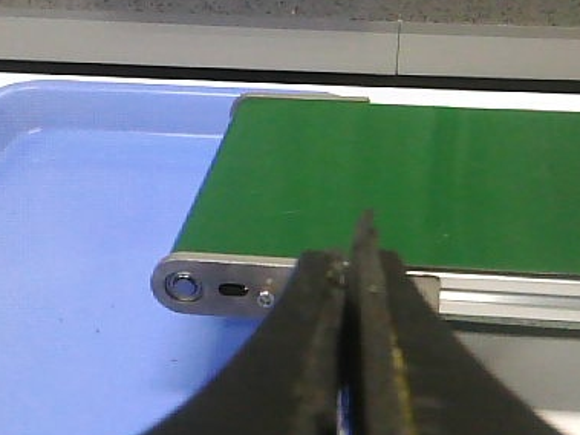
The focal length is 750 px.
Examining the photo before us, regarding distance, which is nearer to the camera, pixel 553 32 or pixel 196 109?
pixel 196 109

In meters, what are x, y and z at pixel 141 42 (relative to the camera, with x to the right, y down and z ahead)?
(-0.122, -0.144, 0.617)

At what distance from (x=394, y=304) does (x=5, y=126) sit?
1.576 ft

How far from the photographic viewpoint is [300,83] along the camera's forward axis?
625mm

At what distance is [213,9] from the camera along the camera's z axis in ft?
1.93

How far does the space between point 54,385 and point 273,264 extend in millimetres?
116

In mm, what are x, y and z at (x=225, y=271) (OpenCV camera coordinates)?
(-25, 21, 309)

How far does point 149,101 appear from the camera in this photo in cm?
53.0

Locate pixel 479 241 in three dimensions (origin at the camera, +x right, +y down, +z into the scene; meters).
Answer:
(0.080, 0.010, 0.316)

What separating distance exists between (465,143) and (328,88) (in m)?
0.24

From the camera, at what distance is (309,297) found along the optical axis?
101mm

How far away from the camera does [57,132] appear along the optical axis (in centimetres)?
54.2

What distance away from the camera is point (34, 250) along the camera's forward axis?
0.43 meters

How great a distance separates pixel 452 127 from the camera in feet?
1.32

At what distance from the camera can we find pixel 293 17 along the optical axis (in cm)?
58.6

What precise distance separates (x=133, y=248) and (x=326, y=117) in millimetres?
128

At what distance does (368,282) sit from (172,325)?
28.1 cm

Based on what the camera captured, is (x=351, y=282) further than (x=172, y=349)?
No

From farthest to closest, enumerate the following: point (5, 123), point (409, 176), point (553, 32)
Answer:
point (553, 32) > point (5, 123) > point (409, 176)

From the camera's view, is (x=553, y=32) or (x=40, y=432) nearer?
(x=40, y=432)

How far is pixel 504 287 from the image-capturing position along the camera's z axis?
0.978 feet

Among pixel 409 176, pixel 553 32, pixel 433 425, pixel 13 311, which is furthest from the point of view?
pixel 553 32

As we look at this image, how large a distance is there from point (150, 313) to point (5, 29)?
35.1cm
